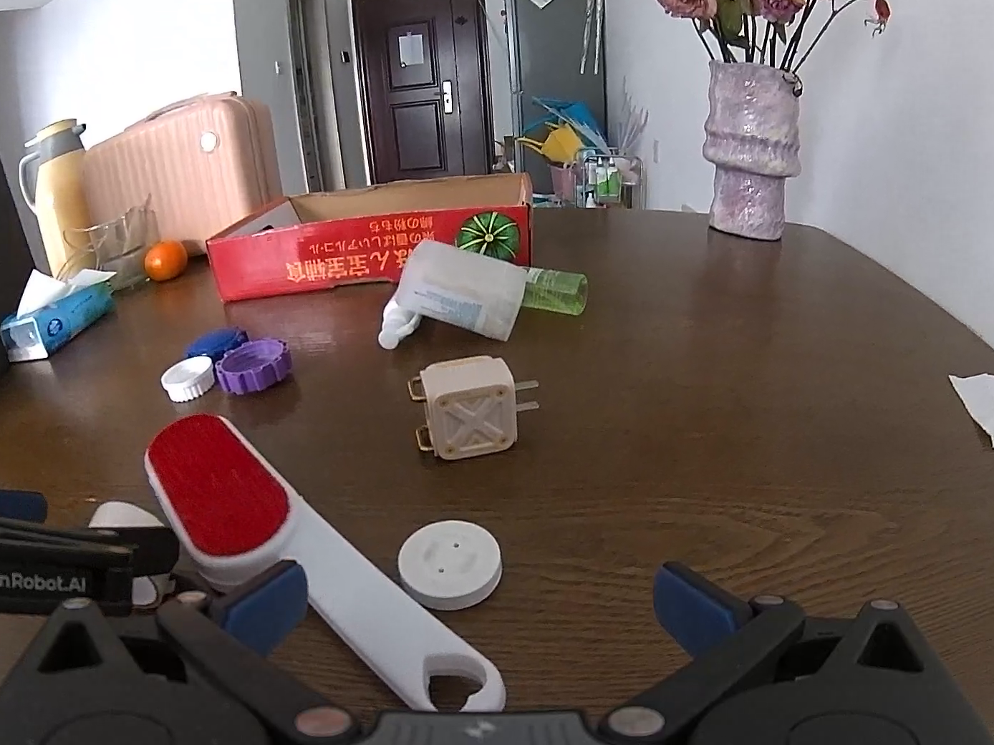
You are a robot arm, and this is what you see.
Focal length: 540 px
Operator: Width of the white disc please. No need to be exact. Spell it out.
Robot: Four centimetres.
Operator: Can you estimate how far the beige plug cube @ (473, 411) is from the lint brush handle @ (374, 610)? No need to be exact. Spell it out.
Robot: Twelve centimetres.
Operator: Can you see whether the vase or the lint brush handle is farther from the camera?
Robot: The vase.
